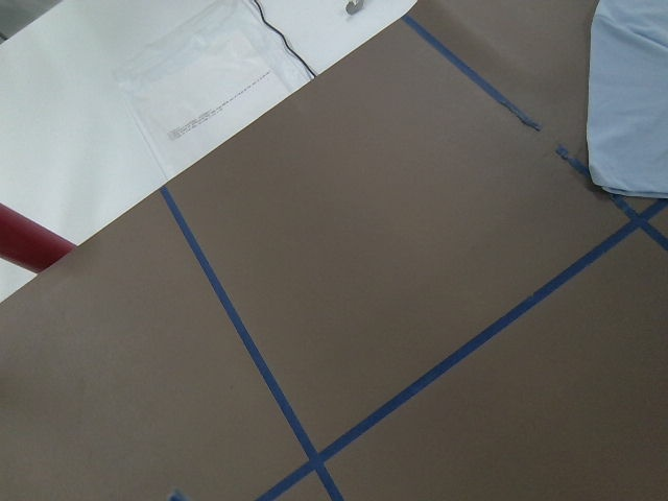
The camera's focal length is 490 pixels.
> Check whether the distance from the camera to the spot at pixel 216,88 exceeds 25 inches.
Yes
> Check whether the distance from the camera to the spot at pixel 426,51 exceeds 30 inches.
No
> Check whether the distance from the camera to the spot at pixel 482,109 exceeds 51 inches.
No
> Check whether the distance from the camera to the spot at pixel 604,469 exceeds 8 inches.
Yes
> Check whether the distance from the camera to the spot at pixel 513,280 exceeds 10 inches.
Yes
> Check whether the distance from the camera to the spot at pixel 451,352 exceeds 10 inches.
Yes
